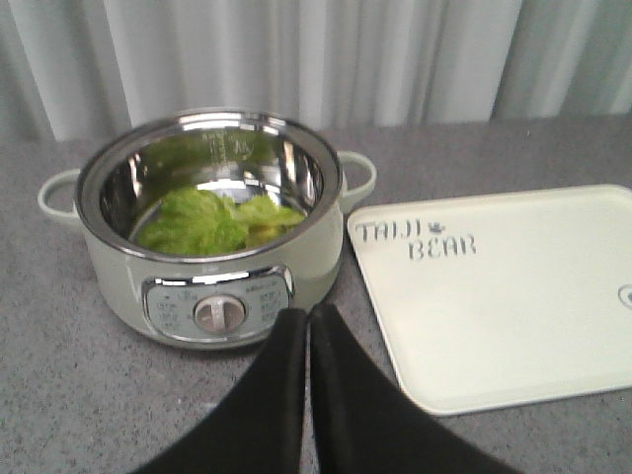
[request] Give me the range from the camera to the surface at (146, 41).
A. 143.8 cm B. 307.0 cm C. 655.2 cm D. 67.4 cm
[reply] D.
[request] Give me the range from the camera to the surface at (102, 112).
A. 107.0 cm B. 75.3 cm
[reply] B.
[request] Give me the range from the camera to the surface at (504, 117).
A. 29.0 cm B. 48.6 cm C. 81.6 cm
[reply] C.
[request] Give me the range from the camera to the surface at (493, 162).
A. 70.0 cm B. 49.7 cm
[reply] A.
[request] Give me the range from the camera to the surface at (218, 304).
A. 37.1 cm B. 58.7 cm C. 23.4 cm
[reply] A.
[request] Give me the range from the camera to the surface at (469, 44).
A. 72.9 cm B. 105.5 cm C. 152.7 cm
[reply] A.
